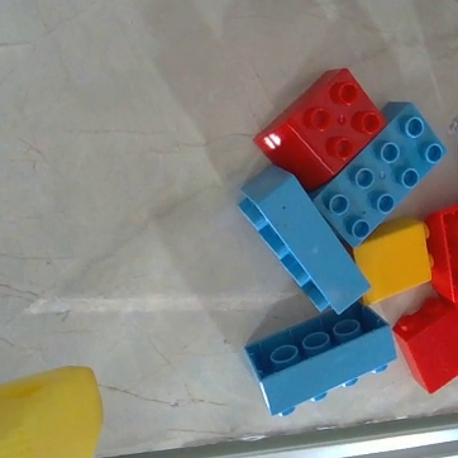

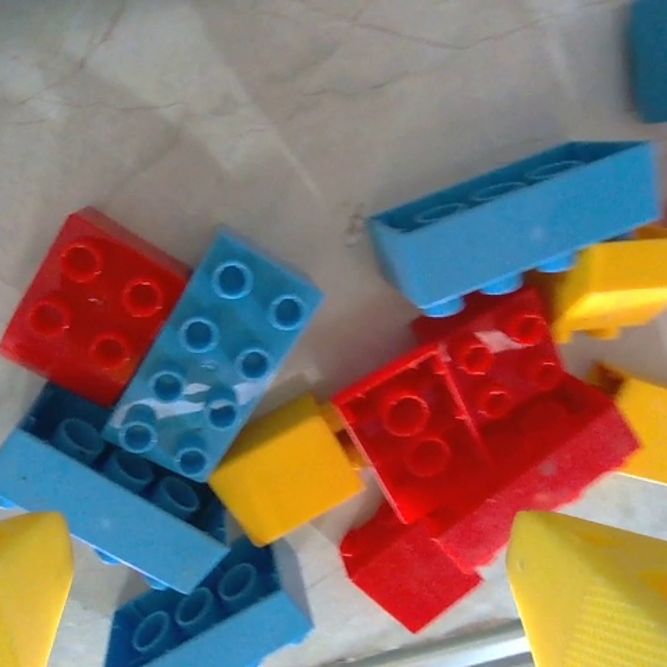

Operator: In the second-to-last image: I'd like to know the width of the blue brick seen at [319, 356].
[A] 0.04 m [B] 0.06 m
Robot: A
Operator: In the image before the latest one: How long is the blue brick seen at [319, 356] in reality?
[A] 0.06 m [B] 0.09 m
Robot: A
